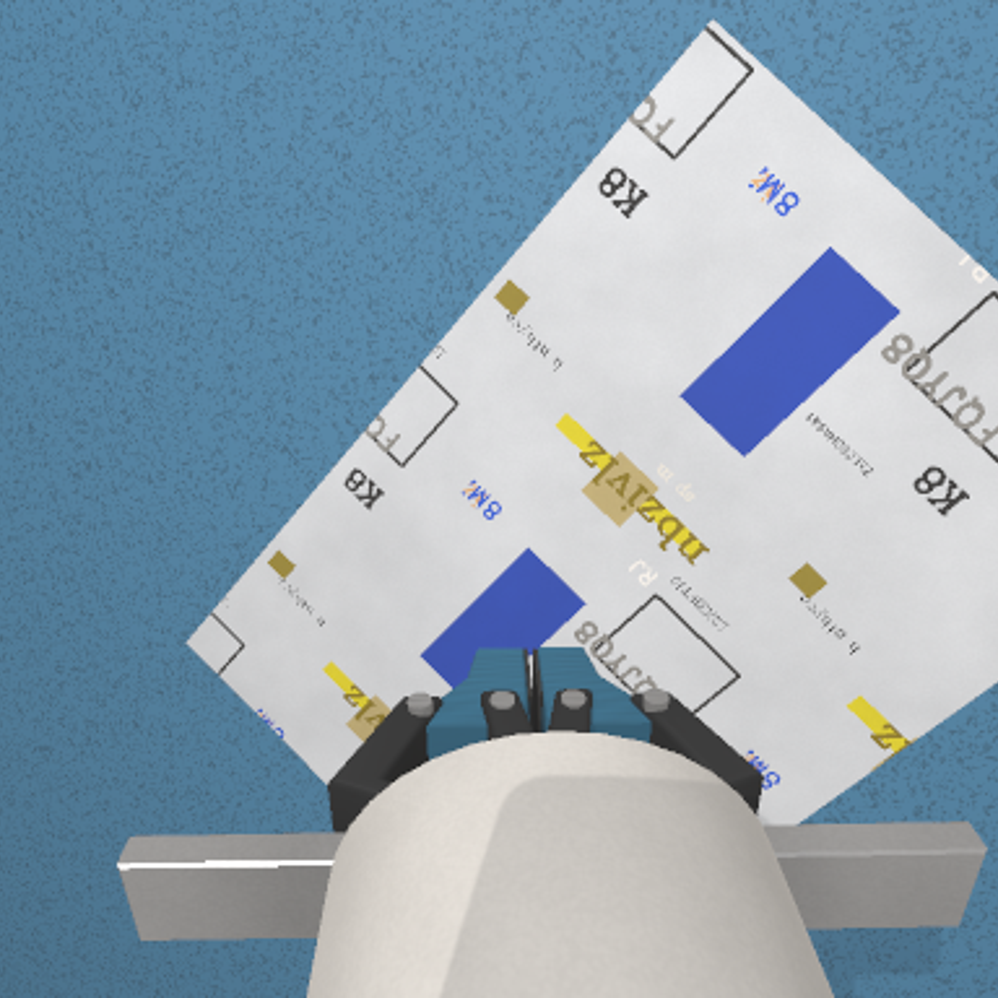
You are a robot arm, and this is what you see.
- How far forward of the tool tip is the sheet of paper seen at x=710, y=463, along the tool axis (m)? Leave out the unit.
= 0.108
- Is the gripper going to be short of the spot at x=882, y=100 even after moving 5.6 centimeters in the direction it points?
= Yes.
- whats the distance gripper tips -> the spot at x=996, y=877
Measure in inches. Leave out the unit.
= 8.3
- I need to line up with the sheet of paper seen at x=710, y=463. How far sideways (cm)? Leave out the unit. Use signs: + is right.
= 6.7
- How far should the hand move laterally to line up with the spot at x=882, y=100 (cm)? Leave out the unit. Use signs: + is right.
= 10.8
